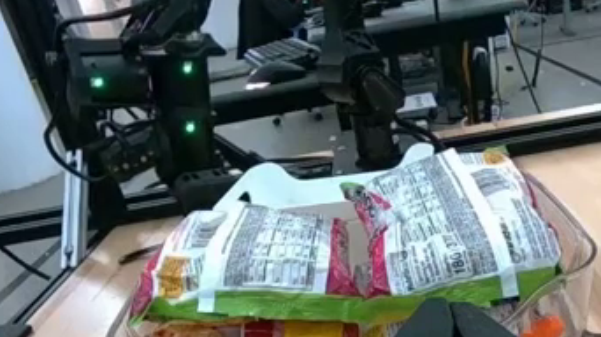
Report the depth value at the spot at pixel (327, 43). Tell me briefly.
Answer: The spot at pixel (327, 43) appears at a camera distance of 27.9 inches.
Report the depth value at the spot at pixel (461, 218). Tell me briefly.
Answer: The spot at pixel (461, 218) appears at a camera distance of 11.4 inches.
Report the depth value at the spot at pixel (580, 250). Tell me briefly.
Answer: The spot at pixel (580, 250) appears at a camera distance of 10.4 inches.
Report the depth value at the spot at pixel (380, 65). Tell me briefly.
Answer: The spot at pixel (380, 65) appears at a camera distance of 27.8 inches.
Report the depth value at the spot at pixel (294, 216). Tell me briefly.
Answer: The spot at pixel (294, 216) appears at a camera distance of 13.5 inches.
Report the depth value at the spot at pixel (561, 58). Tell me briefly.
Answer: The spot at pixel (561, 58) appears at a camera distance of 191.7 inches.
